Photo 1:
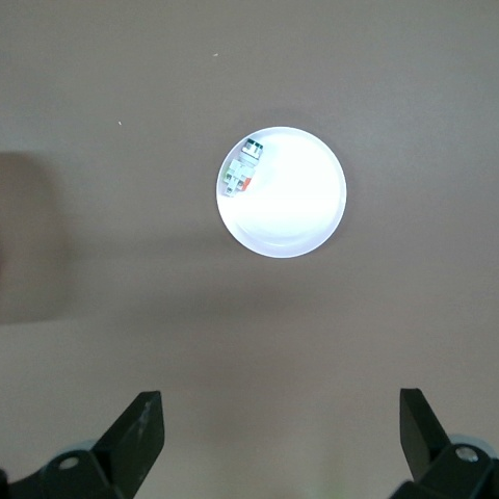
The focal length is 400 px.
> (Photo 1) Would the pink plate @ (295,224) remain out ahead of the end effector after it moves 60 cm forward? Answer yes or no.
no
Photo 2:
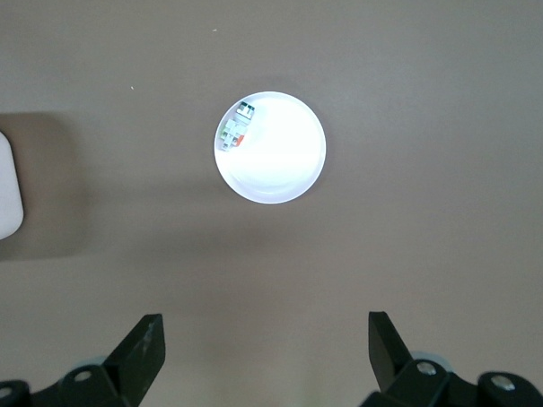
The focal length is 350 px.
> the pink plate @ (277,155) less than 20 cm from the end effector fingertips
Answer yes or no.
no
